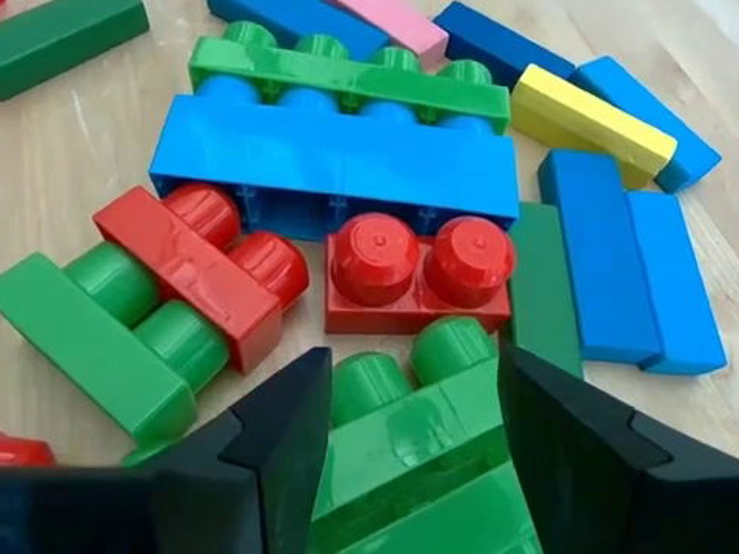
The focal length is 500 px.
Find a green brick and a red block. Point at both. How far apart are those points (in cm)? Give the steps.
Green brick: at (544, 316), depth ≈ 17.5 cm
Red block: at (407, 279), depth ≈ 15.7 cm
Offset across the image ≈ 5.1 cm
Depth offset = 17.5 - 15.7 = 1.8 cm
Total distance = √(offset across the image² + depth offset²) = √(5.1² + 1.8²) = 5.4 cm
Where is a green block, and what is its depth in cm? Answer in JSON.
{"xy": [51, 37], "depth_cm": 20.9}
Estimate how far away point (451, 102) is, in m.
0.197
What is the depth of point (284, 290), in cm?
16.0
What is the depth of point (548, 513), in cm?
8.3
